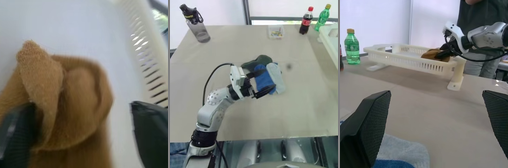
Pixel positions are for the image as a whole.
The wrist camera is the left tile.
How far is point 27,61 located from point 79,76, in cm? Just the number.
3.8
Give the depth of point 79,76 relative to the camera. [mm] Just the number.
117
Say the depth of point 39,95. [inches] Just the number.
3.3
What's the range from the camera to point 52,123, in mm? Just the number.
85
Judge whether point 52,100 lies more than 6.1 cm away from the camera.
Yes
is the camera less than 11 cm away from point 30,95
Yes
